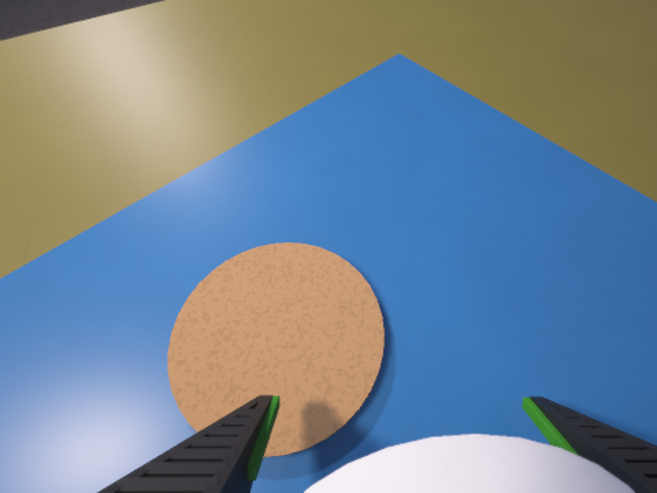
When the spot at (75, 180) and the coaster located at (278, 343) are compared by camera distance, the farther is the spot at (75, 180).
The estimated depth of the spot at (645, 288) from the camera is 15.5 cm.
The spot at (97, 4) sits 176.9 cm from the camera.
The Euclidean distance from the coaster located at (278, 343) to the spot at (645, 288) measures 17.2 cm.
From the spot at (649, 319) to the spot at (75, 180) it is 30.5 cm.
The spot at (646, 389) has a depth from the camera of 13.3 cm.
Looking at the spot at (143, 330) and the spot at (170, 437), the one further back is the spot at (143, 330).
